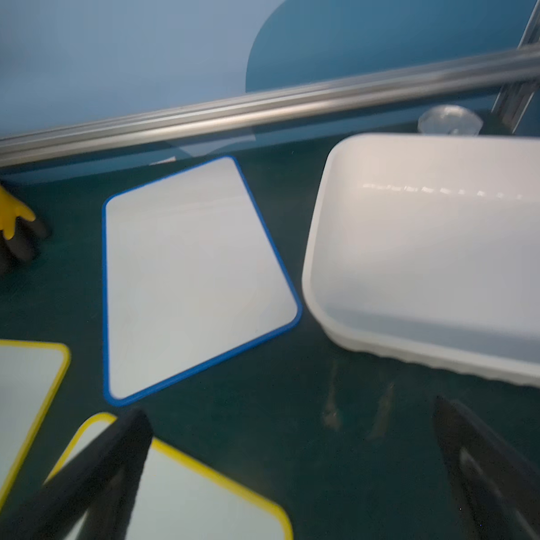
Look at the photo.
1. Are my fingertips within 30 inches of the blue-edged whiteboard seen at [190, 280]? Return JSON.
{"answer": true}
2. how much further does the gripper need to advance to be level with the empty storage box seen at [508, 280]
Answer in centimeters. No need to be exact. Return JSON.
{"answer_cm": 21}
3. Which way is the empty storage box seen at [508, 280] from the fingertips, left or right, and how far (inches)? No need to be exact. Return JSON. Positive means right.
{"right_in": 9}
